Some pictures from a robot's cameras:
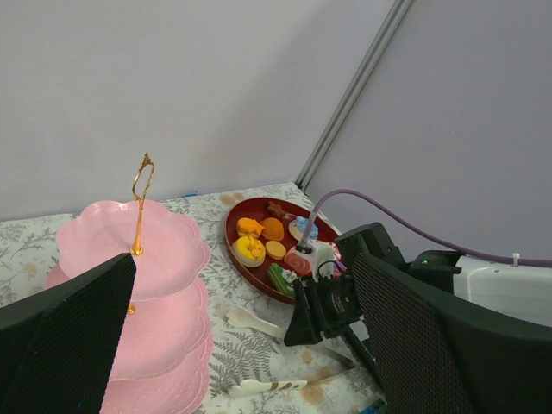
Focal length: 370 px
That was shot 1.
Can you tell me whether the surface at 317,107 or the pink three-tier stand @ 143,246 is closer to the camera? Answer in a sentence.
Of the surface at 317,107 and the pink three-tier stand @ 143,246, the lower depth value goes to the pink three-tier stand @ 143,246.

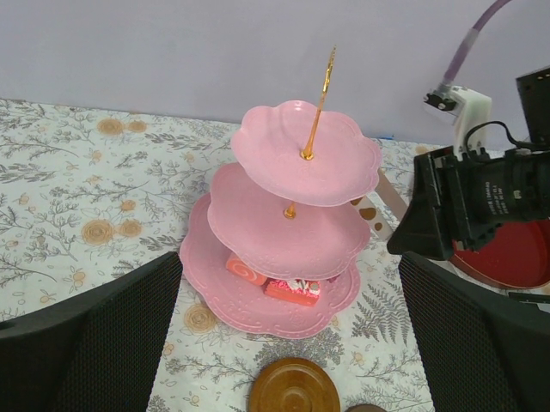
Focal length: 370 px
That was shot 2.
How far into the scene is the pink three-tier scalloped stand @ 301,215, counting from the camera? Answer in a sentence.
The camera sees the pink three-tier scalloped stand @ 301,215 at a depth of 0.464 m.

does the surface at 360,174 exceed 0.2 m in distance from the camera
Yes.

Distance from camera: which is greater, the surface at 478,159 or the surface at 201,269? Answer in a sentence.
Out of the surface at 478,159 and the surface at 201,269, the one further from the camera is the surface at 201,269.

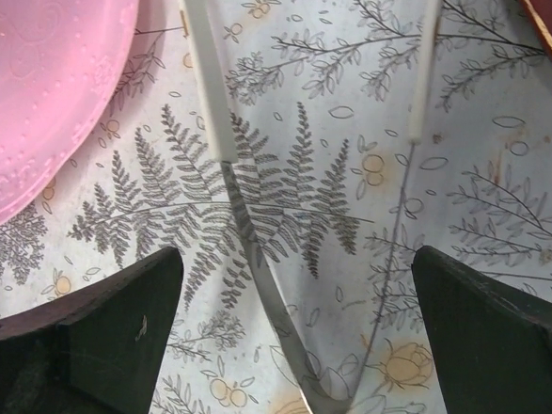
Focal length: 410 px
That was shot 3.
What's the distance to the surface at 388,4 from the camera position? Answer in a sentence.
The distance from the camera to the surface at 388,4 comes out to 0.171 m.

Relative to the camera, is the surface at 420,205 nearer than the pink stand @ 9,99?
Yes.

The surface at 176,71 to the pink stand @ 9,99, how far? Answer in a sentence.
The distance from the surface at 176,71 to the pink stand @ 9,99 is 0.110 m.

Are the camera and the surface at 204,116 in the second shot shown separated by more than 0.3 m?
Yes.

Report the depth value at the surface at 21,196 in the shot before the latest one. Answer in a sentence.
From the lens, the surface at 21,196 in the shot before the latest one is about 0.512 m away.

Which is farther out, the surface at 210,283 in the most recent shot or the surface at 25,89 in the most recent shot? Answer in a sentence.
Out of the surface at 210,283 in the most recent shot and the surface at 25,89 in the most recent shot, the one further from the camera is the surface at 25,89 in the most recent shot.

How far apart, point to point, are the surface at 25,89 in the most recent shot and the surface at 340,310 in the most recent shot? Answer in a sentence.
From the surface at 25,89 in the most recent shot to the surface at 340,310 in the most recent shot it is 0.214 m.

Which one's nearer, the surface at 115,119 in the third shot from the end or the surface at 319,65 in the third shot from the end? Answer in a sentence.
Depth-wise, of the surface at 115,119 in the third shot from the end and the surface at 319,65 in the third shot from the end, the nearer is the surface at 115,119 in the third shot from the end.

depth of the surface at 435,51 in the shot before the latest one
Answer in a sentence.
The z-distance from the camera to the surface at 435,51 in the shot before the latest one is 0.626 m.

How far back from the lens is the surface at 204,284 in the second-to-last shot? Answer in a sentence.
The distance between the lens and the surface at 204,284 in the second-to-last shot is 0.481 m.

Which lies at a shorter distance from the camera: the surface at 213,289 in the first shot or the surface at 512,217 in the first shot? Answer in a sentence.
Depth-wise, of the surface at 213,289 in the first shot and the surface at 512,217 in the first shot, the nearer is the surface at 213,289 in the first shot.

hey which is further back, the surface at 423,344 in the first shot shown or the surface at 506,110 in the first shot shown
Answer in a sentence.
Comparing how far the surface at 423,344 in the first shot shown and the surface at 506,110 in the first shot shown are from the camera, the farther is the surface at 506,110 in the first shot shown.

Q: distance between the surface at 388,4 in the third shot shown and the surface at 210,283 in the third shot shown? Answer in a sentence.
A string stretched from the surface at 388,4 in the third shot shown to the surface at 210,283 in the third shot shown would measure 0.149 m.

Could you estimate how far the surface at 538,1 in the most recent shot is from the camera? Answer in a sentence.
The picture puts the surface at 538,1 in the most recent shot at a depth of 0.145 m.

